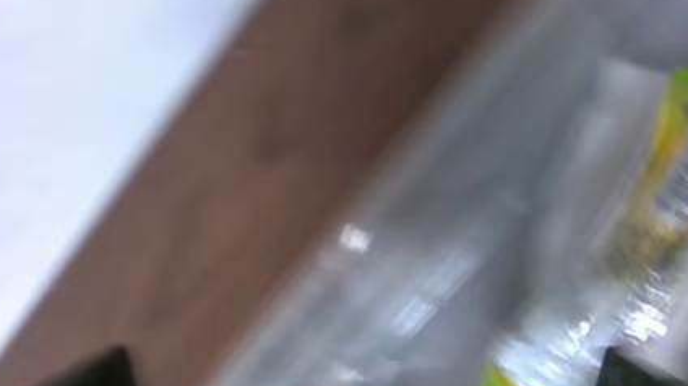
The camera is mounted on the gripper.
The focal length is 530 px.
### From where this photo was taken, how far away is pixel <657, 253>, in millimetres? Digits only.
186

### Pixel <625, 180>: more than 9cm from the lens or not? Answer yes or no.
yes

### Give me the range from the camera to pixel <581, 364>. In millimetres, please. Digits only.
195

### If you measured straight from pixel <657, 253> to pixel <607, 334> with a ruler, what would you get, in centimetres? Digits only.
3.5

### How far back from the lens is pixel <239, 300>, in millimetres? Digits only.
326

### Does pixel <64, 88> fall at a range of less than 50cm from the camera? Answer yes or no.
yes

